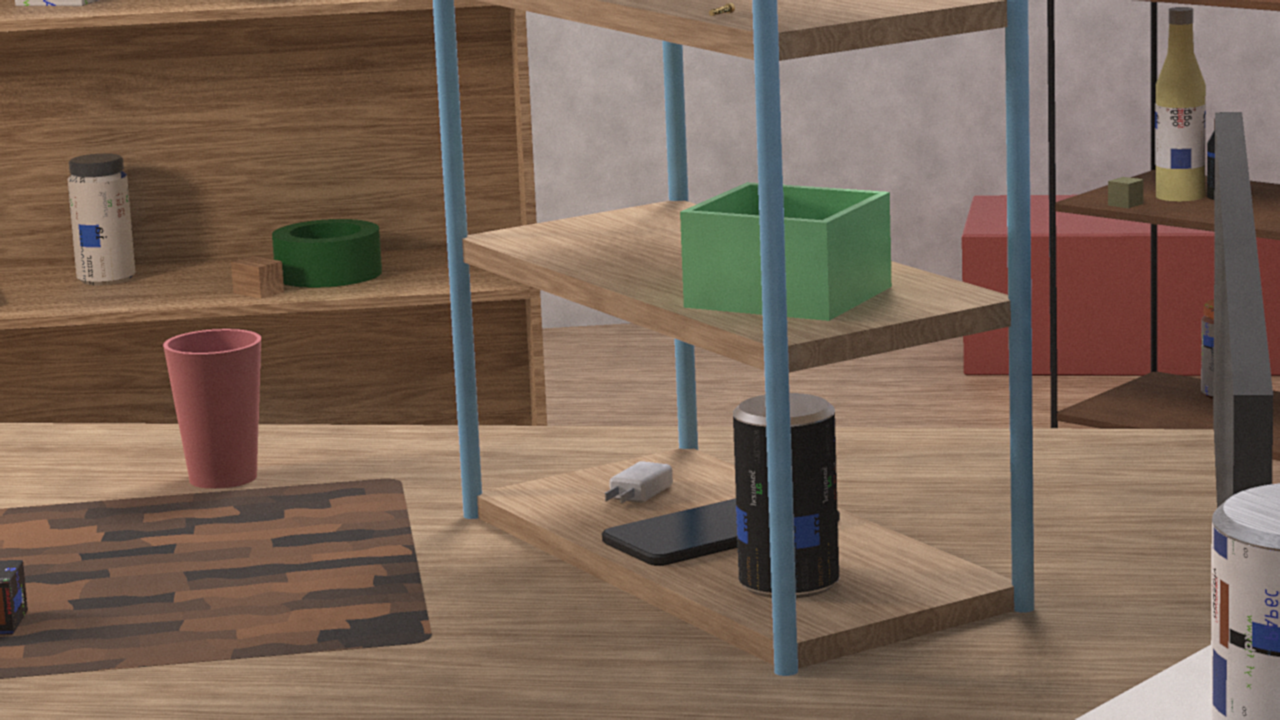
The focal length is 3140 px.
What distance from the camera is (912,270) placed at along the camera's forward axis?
2073 mm

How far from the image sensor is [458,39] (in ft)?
11.010

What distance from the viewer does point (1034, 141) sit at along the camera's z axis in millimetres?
5526

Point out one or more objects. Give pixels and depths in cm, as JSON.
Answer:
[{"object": "can", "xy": [806, 495], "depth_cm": 200.8}, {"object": "bin", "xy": [814, 250], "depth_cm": 194.5}]

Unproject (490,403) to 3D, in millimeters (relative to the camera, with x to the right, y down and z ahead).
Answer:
(-165, 48, 3461)

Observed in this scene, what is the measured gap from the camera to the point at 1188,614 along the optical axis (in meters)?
2.017

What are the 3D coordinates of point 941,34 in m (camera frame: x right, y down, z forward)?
(0.184, -0.199, 1.913)

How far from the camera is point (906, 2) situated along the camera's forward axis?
1.941 metres

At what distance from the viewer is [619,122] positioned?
17.924ft

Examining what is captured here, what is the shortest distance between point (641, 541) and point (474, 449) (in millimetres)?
190

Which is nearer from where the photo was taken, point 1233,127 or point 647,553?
point 647,553

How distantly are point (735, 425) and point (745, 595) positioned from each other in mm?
113

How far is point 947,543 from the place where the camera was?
2176 mm

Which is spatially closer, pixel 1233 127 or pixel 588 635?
pixel 588 635

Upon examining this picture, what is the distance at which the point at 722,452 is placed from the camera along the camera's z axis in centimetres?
241.1

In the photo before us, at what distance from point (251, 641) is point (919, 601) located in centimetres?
43.4

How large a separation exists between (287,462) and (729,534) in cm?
45.0
